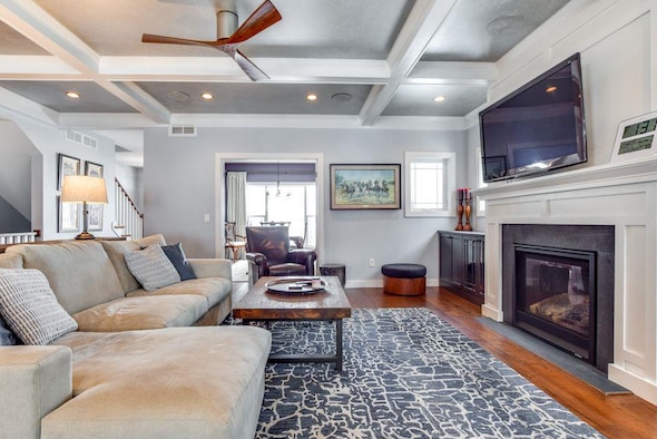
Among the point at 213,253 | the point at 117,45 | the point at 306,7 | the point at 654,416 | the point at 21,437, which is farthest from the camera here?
the point at 213,253

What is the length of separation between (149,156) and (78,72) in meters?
1.93

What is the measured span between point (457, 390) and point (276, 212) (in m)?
7.83

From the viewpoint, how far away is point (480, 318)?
146 inches

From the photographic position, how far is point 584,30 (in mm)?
2658

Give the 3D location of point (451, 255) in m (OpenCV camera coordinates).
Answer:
(1.76, 0.52, 5.09)

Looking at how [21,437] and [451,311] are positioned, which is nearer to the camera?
[21,437]

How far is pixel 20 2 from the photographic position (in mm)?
2409

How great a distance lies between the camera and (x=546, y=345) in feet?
9.47

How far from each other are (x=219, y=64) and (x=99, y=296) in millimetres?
2373

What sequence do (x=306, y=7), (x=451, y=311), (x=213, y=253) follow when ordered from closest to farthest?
(x=306, y=7) < (x=451, y=311) < (x=213, y=253)

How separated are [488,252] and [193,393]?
3418 millimetres

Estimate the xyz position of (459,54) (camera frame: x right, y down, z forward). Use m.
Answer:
(1.26, -1.60, 3.43)

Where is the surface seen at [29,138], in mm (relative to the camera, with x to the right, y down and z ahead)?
(-4128, -1114, 4727)

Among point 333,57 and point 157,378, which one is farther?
point 333,57

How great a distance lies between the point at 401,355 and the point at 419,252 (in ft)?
9.93

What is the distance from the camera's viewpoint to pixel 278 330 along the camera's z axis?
10.6 feet

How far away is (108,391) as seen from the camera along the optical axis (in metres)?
1.16

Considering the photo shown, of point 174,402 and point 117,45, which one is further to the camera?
point 117,45

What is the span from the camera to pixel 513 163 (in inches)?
127

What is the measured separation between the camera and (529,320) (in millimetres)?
3180

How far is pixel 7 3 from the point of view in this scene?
7.52ft

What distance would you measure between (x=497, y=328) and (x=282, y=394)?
7.38 ft
